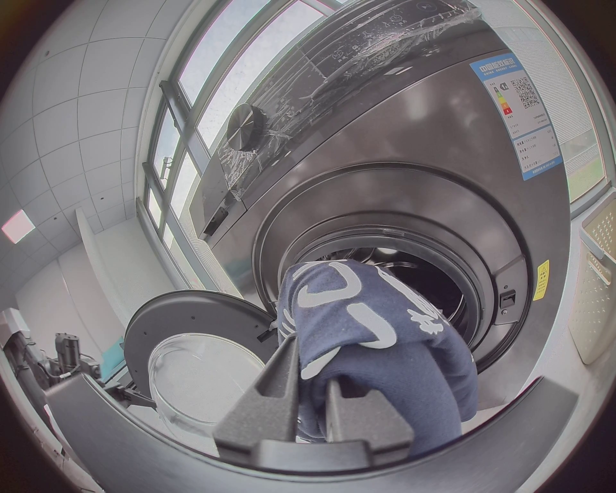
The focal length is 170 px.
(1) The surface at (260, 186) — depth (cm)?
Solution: 20.7 centimetres
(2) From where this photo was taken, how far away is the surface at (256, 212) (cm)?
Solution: 23.4 centimetres
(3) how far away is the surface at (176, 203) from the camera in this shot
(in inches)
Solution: 77.0 inches
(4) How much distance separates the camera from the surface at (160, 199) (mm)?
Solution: 2050 millimetres
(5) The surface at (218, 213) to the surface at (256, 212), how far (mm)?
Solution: 93 millimetres
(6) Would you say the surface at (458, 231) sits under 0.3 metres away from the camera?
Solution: yes
